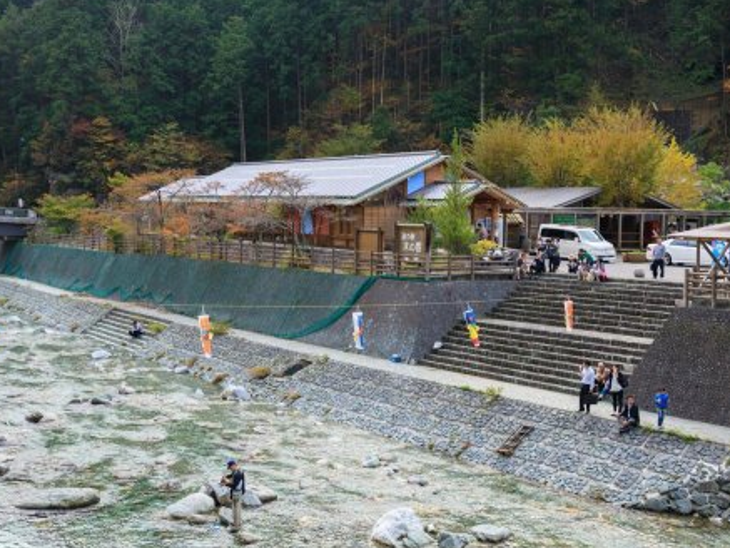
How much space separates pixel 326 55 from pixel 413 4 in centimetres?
771

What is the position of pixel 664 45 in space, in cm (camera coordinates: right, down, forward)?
(2175, -1667, 6354)

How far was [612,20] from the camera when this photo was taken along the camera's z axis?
2319 inches

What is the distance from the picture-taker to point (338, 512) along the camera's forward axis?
16045mm

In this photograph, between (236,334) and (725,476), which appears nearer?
(725,476)

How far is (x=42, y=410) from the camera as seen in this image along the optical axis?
76.3 ft

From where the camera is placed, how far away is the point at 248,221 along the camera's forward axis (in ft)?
116

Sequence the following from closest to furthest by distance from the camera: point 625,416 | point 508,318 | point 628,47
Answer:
point 625,416
point 508,318
point 628,47

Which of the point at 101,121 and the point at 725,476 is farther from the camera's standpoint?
the point at 101,121

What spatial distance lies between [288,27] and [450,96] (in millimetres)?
16264

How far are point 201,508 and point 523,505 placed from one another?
19.8 ft

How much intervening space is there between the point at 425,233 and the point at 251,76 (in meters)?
41.3

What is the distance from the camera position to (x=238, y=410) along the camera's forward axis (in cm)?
2378

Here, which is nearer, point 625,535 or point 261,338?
point 625,535

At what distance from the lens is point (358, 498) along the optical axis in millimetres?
16689

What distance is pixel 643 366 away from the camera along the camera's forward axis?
65.9ft

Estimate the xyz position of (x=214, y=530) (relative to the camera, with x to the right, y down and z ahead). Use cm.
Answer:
(-267, 454, 1513)

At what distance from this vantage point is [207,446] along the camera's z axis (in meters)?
20.1

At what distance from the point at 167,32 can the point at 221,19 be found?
5371 millimetres

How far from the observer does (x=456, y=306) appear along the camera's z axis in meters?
26.0

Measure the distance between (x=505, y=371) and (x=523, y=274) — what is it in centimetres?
605

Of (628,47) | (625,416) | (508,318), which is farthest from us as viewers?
(628,47)

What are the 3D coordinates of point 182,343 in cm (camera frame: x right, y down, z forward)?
(-688, 262, 3194)
